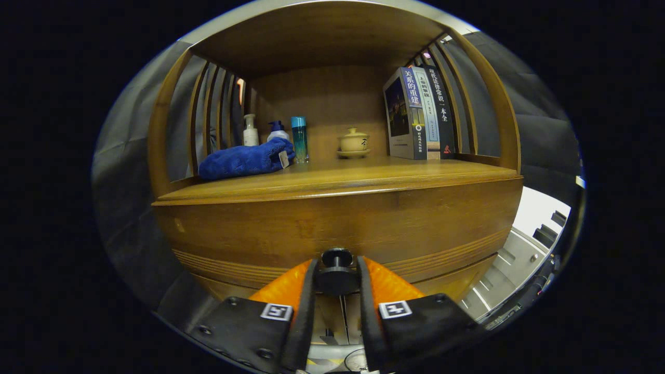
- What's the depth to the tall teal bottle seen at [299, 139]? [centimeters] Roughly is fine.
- about 42 centimeters
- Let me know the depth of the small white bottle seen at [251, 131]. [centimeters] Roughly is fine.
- about 41 centimeters
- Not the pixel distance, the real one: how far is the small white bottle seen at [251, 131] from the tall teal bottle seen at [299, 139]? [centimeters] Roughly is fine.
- about 15 centimeters
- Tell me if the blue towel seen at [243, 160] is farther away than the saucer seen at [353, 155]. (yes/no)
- no
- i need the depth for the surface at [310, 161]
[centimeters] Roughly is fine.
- about 46 centimeters
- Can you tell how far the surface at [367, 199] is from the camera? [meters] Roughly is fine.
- about 0.14 meters
